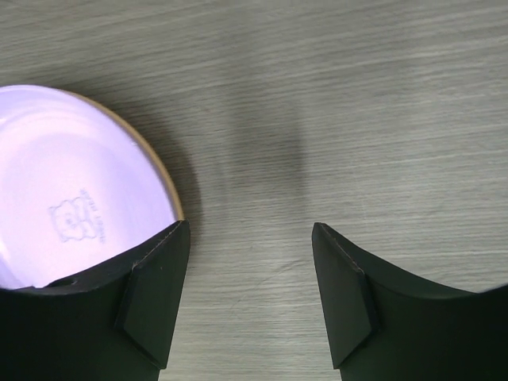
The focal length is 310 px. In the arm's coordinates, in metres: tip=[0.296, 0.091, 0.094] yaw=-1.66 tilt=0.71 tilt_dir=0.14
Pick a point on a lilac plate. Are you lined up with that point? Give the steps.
Lilac plate: pixel (87, 192)
Going straight down, the gripper lands at: (270, 196)
Gap right in the image ≈ -0.133 m
Gap up in the image ≈ 0.000 m
Image right, in the arm's axes = (cos(yaw), sin(yaw)) = (cos(-1.66), sin(-1.66)) = (-0.089, -0.996)
Image up, in the arm's axes = (-sin(yaw), cos(yaw)) = (0.996, -0.089)
Move = gap right × image right + gap up × image up = -0.133 × (-0.089, -0.996) + 0.000 × (0.996, -0.089) = (0.012, 0.132) m
Target = tip + move = (0.296, 0.091) + (0.012, 0.132) = (0.308, 0.223) m
Distance to move = √(0.012² + 0.132²) = 0.133 m
Lined up (within 0.02 m)? 0.133 ≥ 0.02, so no
